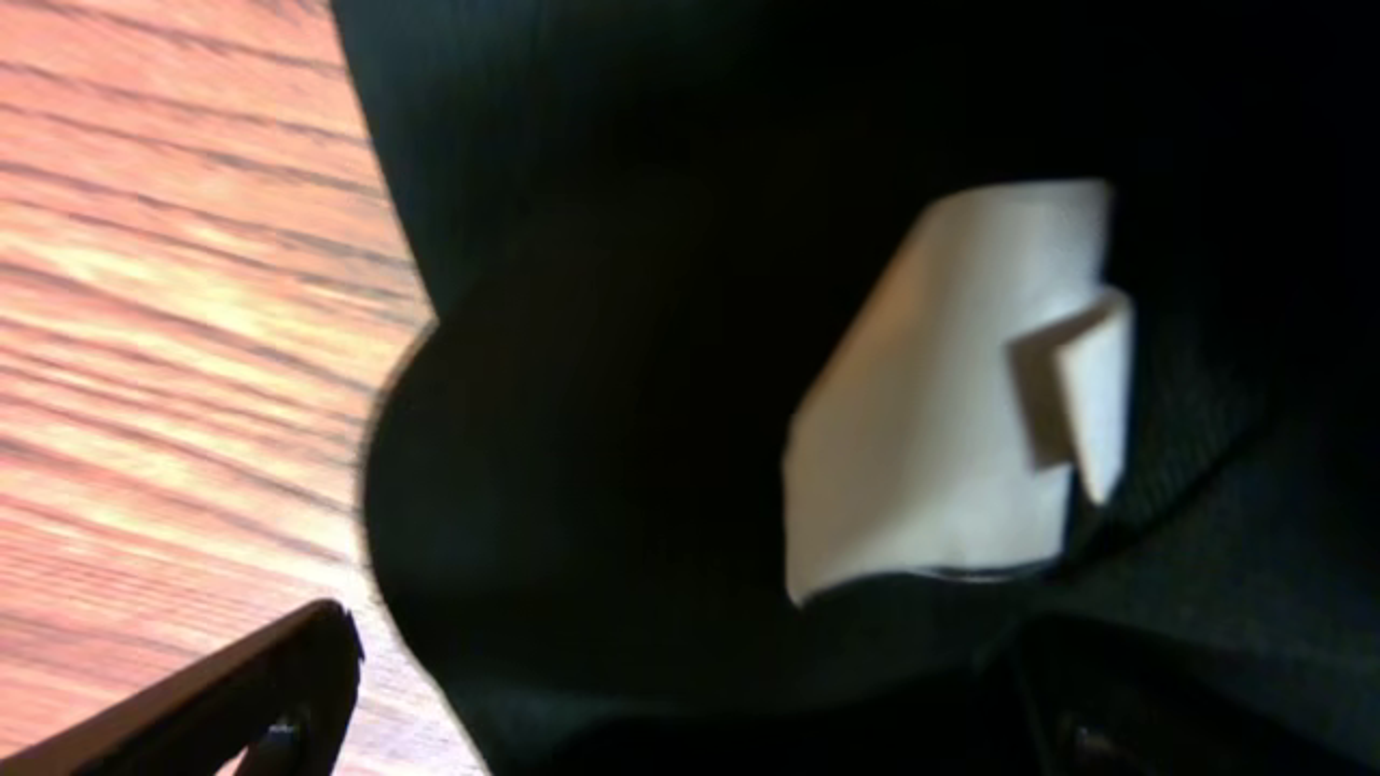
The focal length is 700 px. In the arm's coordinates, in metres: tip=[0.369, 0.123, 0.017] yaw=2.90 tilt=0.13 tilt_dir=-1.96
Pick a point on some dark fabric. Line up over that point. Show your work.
Dark fabric: pixel (669, 162)
Where the gripper would land: (681, 568)
Gap right in the image ≈ -0.002 m
Gap up in the image ≈ 0.061 m
Image right, in the arm's axes = (cos(yaw), sin(yaw)) = (cos(2.90), sin(2.90)) = (-0.971, 0.239)
Image up, in the arm's axes = (-sin(yaw), cos(yaw)) = (-0.239, -0.971)
Move = gap right × image right + gap up × image up = -0.002 × (-0.971, 0.239) + 0.061 × (-0.239, -0.971) = (-0.013, -0.060) m
Target = tip + move = (0.369, 0.123) + (-0.013, -0.060) = (0.356, 0.063) m
Distance to move = √((-0.013)² + (-0.060)²) = 0.061 m
Lined up before moving (within 0.02 m)? 0.061 ≥ 0.02, so no
